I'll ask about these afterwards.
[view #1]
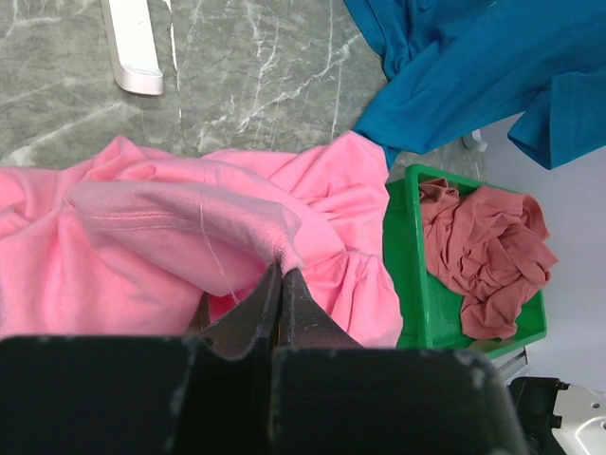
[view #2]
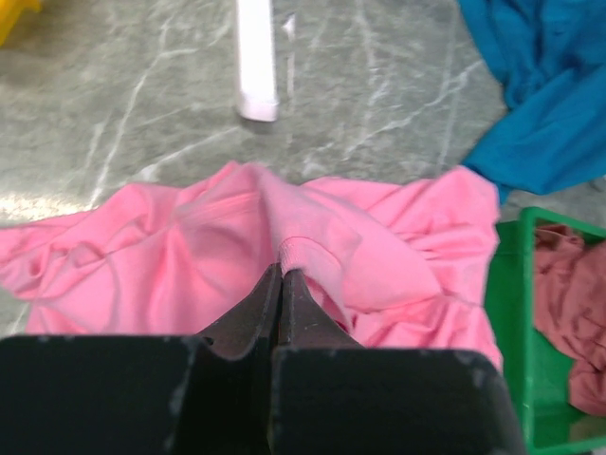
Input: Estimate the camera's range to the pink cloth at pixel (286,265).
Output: 0.146m
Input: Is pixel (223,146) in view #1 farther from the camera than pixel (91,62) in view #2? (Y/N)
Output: Y
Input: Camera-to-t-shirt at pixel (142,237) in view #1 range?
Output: 0.206m
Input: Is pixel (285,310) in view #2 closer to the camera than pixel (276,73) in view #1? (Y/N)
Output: Y
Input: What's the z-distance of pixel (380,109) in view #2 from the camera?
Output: 0.378m
